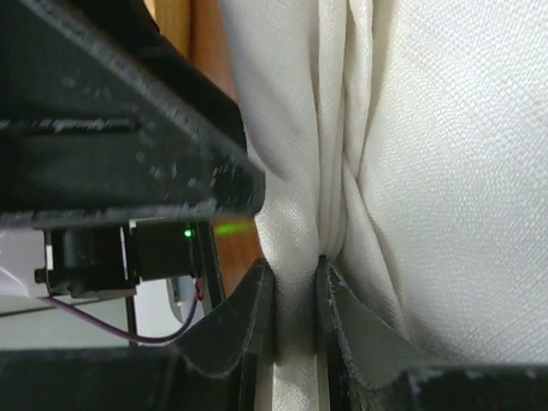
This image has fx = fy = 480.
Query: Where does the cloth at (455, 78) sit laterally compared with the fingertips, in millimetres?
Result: 32 mm right
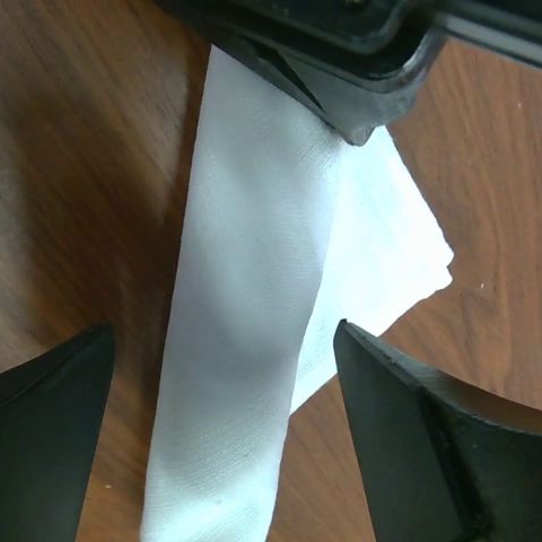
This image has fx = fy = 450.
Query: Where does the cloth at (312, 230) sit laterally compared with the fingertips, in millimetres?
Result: 31 mm right
